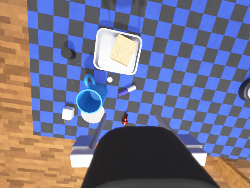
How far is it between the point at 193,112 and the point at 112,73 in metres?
0.353

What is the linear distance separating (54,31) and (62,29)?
0.026 meters

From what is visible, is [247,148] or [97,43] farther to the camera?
[247,148]

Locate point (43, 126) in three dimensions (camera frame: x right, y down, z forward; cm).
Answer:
(-31.9, 12.6, 37.3)

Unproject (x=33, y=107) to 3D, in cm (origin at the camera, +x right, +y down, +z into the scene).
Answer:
(-33.9, 4.9, 35.4)

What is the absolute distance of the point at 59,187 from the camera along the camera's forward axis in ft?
4.375

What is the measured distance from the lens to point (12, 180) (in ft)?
4.185

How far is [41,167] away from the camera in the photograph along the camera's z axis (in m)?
1.245

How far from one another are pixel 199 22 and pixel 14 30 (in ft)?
4.659

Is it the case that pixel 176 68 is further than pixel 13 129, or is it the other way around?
pixel 13 129

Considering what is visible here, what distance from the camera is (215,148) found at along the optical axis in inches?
17.03

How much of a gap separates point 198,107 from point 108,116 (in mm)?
355

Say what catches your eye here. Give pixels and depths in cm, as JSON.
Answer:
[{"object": "coaster", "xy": [93, 116], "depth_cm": 36.8}, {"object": "tray", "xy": [106, 49], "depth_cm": 31.6}, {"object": "bolt", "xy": [125, 119], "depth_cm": 36.3}, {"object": "coin", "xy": [110, 79], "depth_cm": 34.0}, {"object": "mug", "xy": [90, 97], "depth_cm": 33.8}, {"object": "battery", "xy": [126, 90], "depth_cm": 33.6}]

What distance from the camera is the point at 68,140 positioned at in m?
1.169

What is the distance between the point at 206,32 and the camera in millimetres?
319

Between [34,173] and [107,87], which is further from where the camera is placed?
[34,173]

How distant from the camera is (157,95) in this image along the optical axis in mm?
363

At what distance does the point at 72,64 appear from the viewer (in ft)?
1.065
